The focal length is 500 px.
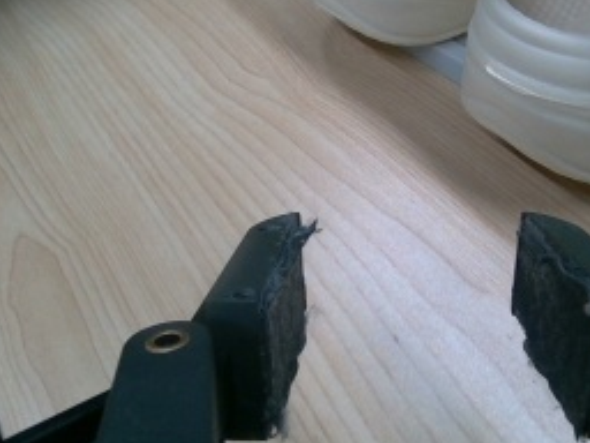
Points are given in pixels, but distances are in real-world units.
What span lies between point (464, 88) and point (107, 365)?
16.1 centimetres

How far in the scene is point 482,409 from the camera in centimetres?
14.3

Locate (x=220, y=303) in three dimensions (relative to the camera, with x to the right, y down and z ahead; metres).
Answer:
(-0.010, 0.012, 0.075)

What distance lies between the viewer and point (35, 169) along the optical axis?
25.6 centimetres

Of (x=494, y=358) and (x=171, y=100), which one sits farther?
(x=171, y=100)

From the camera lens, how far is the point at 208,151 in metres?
0.235

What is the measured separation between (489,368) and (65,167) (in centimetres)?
20.8

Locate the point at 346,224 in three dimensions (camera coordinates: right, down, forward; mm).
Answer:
(21, 1, 193)

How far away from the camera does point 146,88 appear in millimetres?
271

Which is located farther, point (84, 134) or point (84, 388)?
point (84, 134)

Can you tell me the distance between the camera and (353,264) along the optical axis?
0.183 metres

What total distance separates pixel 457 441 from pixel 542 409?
0.089 ft

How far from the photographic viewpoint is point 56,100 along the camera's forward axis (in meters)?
0.283

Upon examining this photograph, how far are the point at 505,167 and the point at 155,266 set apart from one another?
14.3cm

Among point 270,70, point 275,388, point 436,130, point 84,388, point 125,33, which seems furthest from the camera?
point 125,33

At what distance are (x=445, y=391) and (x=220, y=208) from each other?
11.5cm

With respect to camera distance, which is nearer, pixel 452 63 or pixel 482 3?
pixel 482 3

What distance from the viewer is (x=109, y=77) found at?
28.4 cm

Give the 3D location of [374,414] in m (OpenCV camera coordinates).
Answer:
(0.025, 0.059, 0.152)

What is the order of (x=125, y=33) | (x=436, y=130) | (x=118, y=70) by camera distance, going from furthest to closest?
(x=125, y=33), (x=118, y=70), (x=436, y=130)

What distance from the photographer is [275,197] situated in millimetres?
210

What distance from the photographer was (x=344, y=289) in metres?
0.178

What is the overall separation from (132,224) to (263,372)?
16.0cm
